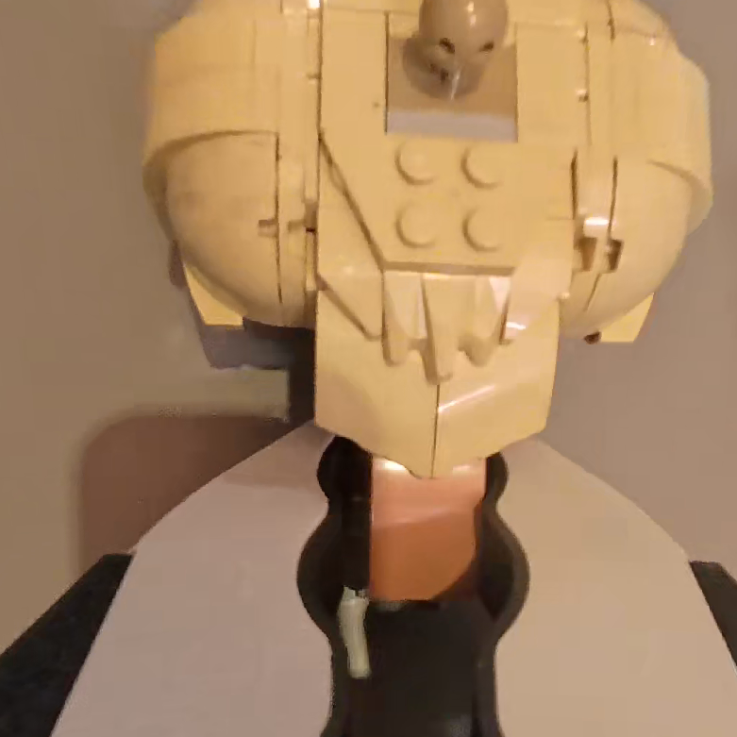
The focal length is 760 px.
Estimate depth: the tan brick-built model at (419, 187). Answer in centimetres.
Roughly 9.6 centimetres.
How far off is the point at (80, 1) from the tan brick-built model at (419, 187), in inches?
It's about 4.6 inches.
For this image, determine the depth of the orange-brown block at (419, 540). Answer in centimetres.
Approximately 10.3 centimetres.
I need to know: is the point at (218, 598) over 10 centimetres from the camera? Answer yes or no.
no
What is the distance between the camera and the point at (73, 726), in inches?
I'd say 2.7 inches.
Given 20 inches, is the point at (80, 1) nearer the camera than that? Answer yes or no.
yes
